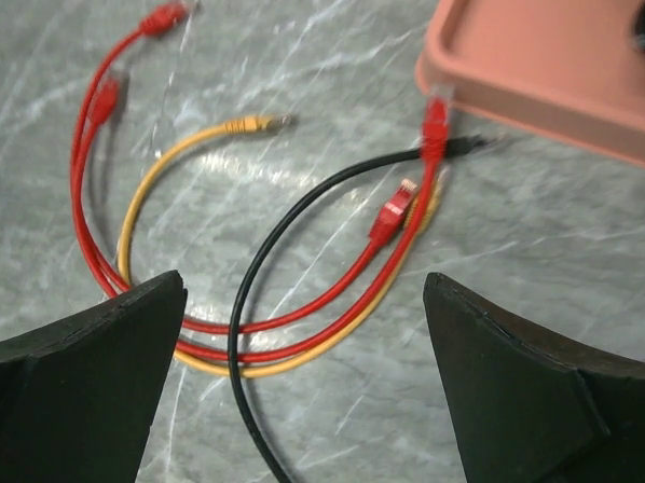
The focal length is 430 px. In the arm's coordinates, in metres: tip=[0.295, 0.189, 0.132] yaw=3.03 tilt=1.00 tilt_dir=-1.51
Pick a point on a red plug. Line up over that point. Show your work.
Red plug: pixel (387, 224)
Where the gripper would land: (361, 279)
Gap right in the image ~ 0.018 m
Gap up in the image ~ 0.031 m
Image right, in the arm's axes = (cos(yaw), sin(yaw)) = (cos(3.03), sin(3.03)) = (-0.994, 0.111)
Image up, in the arm's axes = (-sin(yaw), cos(yaw)) = (-0.111, -0.994)
Move = gap right * image right + gap up * image up = 0.018 * (-0.994, 0.111) + 0.031 * (-0.111, -0.994) = (-0.021, -0.029) m
New position = tip + move = (0.295, 0.189) + (-0.021, -0.029) = (0.274, 0.160) m
Length of the move = sqrt((-0.021)**2 + (-0.029)**2) = 0.036 m
Lined up before moving (within 0.02 m)? 0.036 >= 0.02, so no
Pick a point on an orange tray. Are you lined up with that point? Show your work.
Orange tray: pixel (536, 54)
Where the gripper would land: (361, 279)
Gap right in the image ~ 0.102 m
Gap up in the image ~ 0.125 m
Image right, in the arm's axes = (cos(yaw), sin(yaw)) = (cos(3.03), sin(3.03)) = (-0.994, 0.111)
Image up, in the arm's axes = (-sin(yaw), cos(yaw)) = (-0.111, -0.994)
Move = gap right * image right + gap up * image up = 0.102 * (-0.994, 0.111) + 0.125 * (-0.111, -0.994) = (-0.115, -0.113) m
New position = tip + move = (0.295, 0.189) + (-0.115, -0.113) = (0.180, 0.076) m
Length of the move = sqrt((-0.115)**2 + (-0.113)**2) = 0.161 m
Lined up (within 0.02 m)? 0.161 >= 0.02, so no
